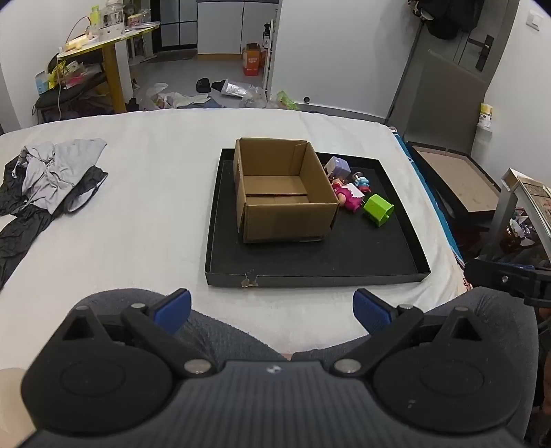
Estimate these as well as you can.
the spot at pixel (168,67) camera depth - 218.5 cm
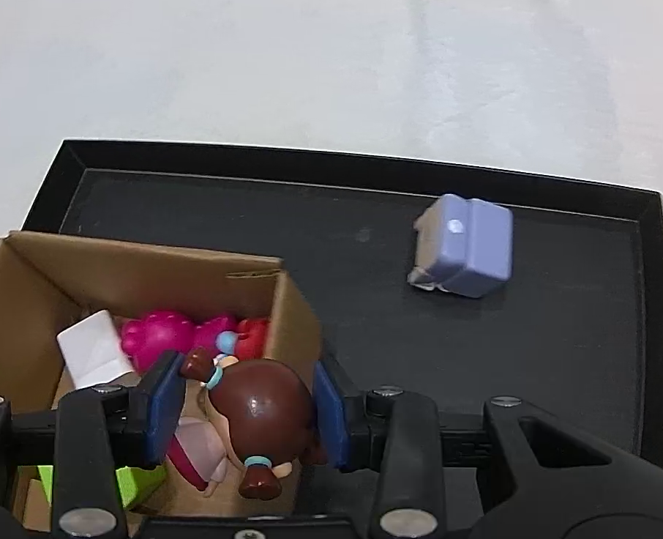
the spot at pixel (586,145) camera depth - 34.9 cm
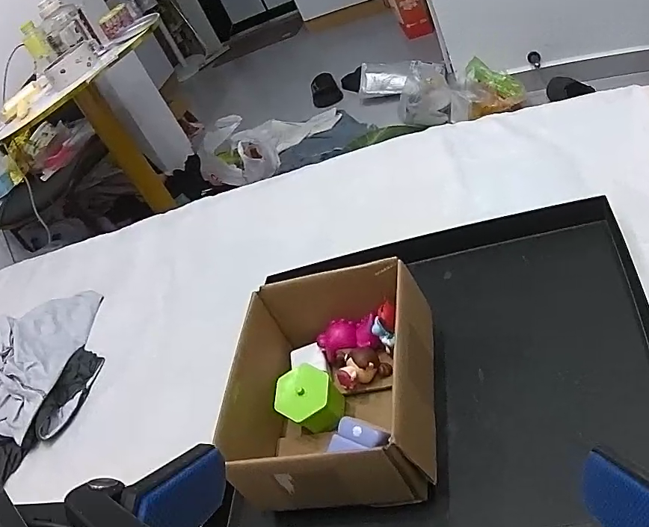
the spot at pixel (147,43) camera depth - 304.1 cm
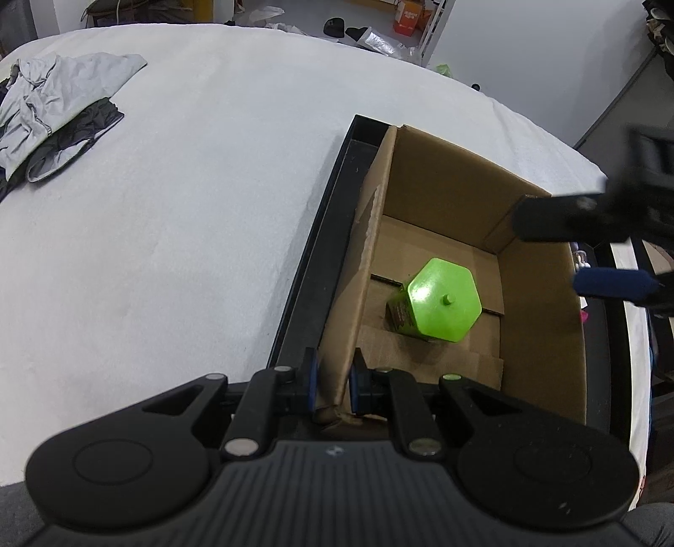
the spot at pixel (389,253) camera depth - 25.1 cm
